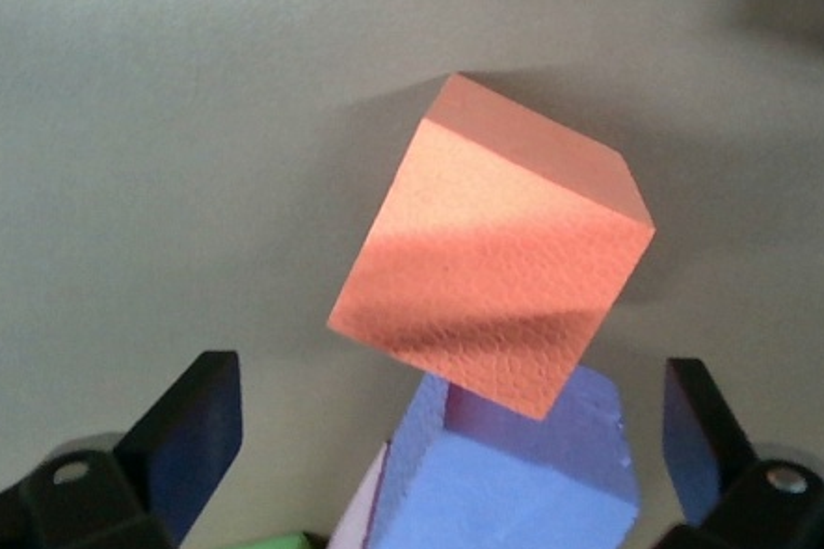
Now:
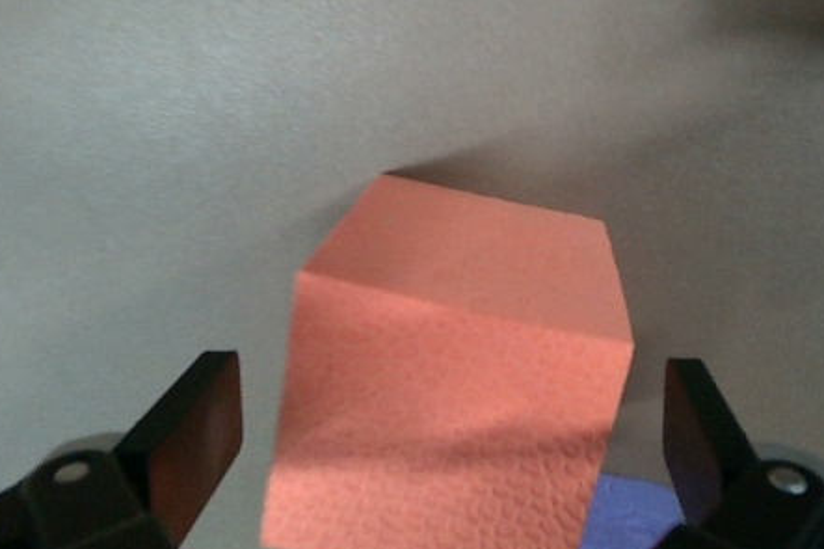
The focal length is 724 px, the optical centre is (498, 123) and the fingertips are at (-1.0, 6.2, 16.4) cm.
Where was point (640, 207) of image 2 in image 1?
[652, 150]
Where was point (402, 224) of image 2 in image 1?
[483, 110]
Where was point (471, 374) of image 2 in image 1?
[530, 226]
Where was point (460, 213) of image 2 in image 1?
[520, 116]
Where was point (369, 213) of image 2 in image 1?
[456, 95]
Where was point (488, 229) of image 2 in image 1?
[542, 132]
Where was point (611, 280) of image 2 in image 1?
[632, 189]
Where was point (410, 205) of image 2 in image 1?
[484, 100]
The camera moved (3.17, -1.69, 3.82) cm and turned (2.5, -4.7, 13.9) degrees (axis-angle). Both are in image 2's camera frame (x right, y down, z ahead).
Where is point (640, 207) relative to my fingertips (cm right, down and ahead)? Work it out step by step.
In image 1: (652, 150)
Lens distortion: small
Corrected for the turn = (652, 150) rotated by (-2.5, 4.7, -13.9) degrees = (721, 136)
Shift in x = 721 - 640 = 81 px
Pixels from centre = 721 - 498 = 223 px
Depth = (focal length × move right - pixels from centre × move ahead) / shift = (724 × 3.17 - 223 × 3.82) / 81 = (2295.08 - 851.86) / 81 = 1443.22 / 81 = 17.8 cm
Right of the camera = (x - centre x) × depth / focal length = (640 - 498) × 17.8 / 724 = 3.5 cm
Down from the camera = (y - centre y) × depth / focal length = (207 - 123) × 17.8 / 724 = 2.1 cm
Offset = (right, down, depth) - fingertips = (3.5, 2.1, 17.8) - (-1.0, 6.2, 16.4) = (4.5, -4.1, 1.4) cm
Would closing now pinch that exact spot? no
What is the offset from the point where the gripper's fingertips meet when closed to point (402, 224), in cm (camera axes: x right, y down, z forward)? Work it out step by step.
In image 1: (483, 110)
Lens distortion: small
Corrected for the turn = (483, 110) rotated by (-2.5, 4.7, -13.9) degrees = (543, 138)
Shift in x = 543 - 402 = 141 px
Pixels from centre = 543 - 498 = 45 px
Depth = (focal length × move right - pixels from centre × move ahead) / shift = (724 × 3.17 - 45 × 3.82) / 141 = (2295.08 - 171.9) / 141 = 2123.18 / 141 = 15.1 cm
Right of the camera = (x - centre x) × depth / focal length = (402 - 498) × 15.1 / 724 = -2.0 cm
Down from the camera = (y - centre y) × depth / focal length = (224 - 123) × 15.1 / 724 = 2.1 cm
Offset = (right, down, depth) - fingertips = (-2.0, 2.1, 15.1) - (-1.0, 6.2, 16.4) = (-1.0, -4.1, -1.3) cm
Would closing now pinch that exact spot? no
